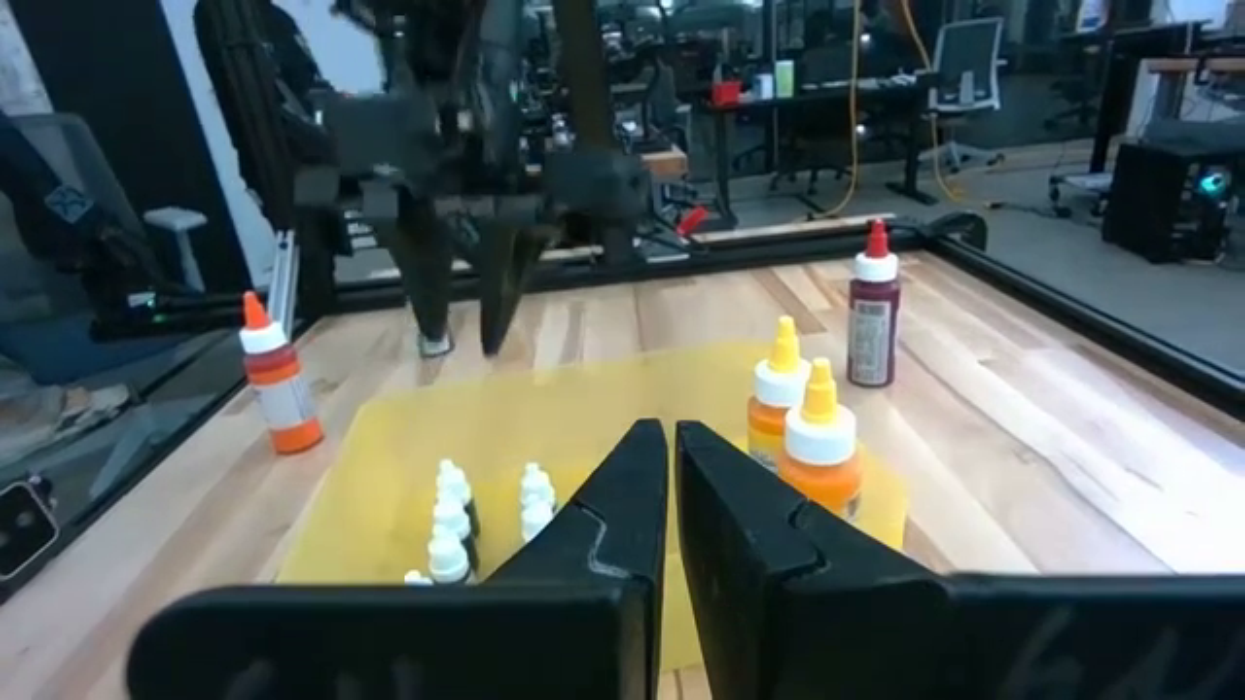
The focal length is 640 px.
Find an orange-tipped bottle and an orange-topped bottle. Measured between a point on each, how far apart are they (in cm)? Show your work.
Orange-tipped bottle: at (269, 360), depth ≈ 44.0 cm
Orange-topped bottle: at (819, 463), depth ≈ 24.5 cm
Offset across the image ≈ 32.4 cm
Depth offset = 44.0 - 24.5 = 19.5 cm
Straight-line distance = sqrt(offset across the image^2 + depth offset^2) = sqrt(32.4^2 + 19.5^2) = 37.8 cm
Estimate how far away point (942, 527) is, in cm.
32.7
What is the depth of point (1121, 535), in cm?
30.8
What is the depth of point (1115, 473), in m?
0.351
